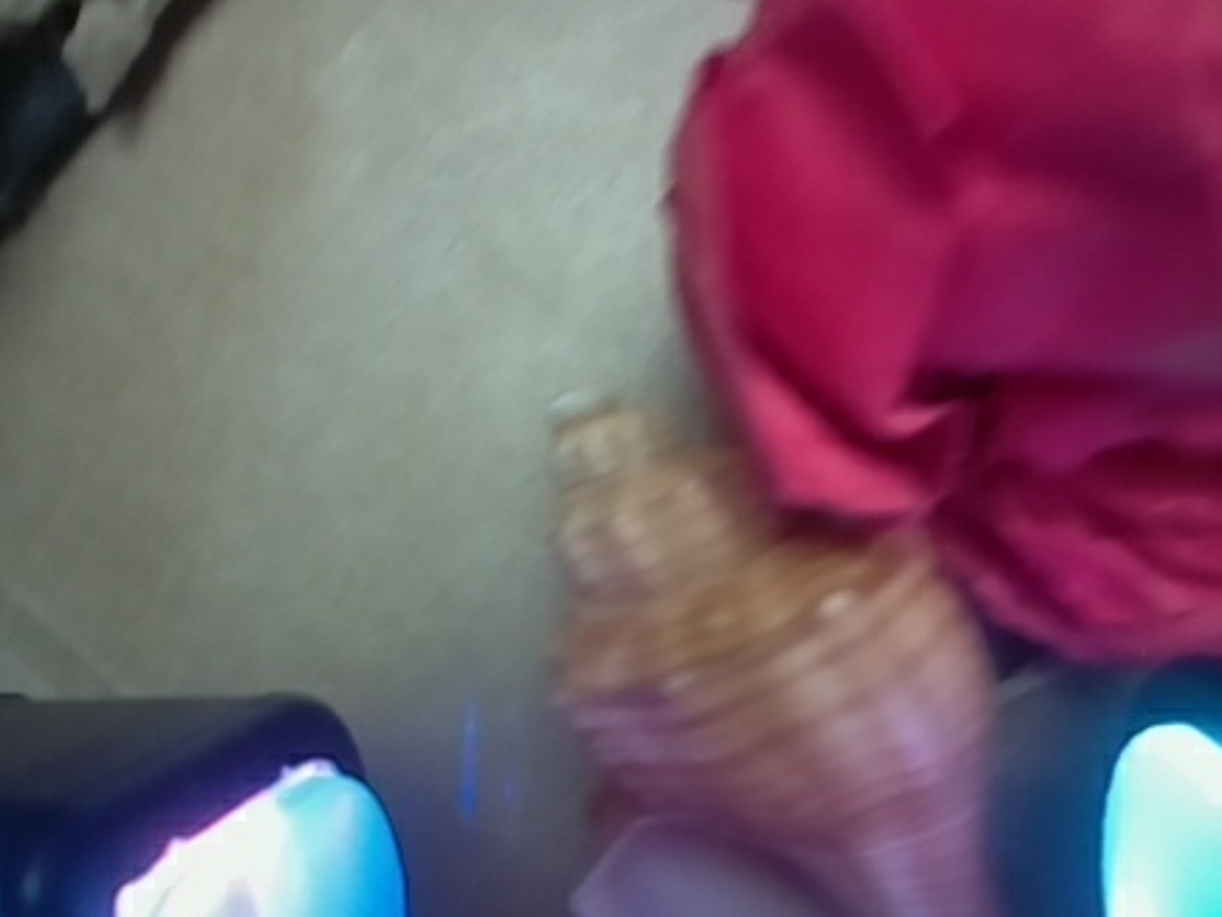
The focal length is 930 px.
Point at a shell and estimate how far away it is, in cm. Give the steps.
Position in the image: (783, 689)
Opposite edges: (717, 827), (912, 540)
Size in the image = sqrt((912 - 717)^2 + (827 - 540)^2) = 347 px
Actual size: about 2.2 cm
Distance from the camera = focal length * actual size / size in the image = 930 * 2.2 / 347 = 5.9 cm
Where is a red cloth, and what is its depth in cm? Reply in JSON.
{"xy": [1054, 280], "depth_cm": 4.4}
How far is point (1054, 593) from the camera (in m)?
0.066
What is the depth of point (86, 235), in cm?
8.5
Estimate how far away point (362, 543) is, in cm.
8.4
